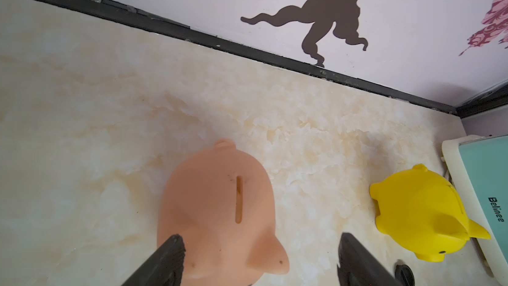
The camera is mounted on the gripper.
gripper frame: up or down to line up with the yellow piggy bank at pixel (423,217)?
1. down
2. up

1

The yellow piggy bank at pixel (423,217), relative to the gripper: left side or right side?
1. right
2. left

1

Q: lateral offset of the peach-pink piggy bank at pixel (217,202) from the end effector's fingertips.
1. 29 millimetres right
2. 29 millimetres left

2

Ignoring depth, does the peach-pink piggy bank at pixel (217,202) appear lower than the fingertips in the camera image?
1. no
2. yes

1

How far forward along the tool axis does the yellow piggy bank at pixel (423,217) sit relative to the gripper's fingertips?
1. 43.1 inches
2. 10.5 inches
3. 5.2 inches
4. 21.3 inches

3

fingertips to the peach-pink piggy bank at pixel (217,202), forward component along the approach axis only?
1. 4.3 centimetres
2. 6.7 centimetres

1

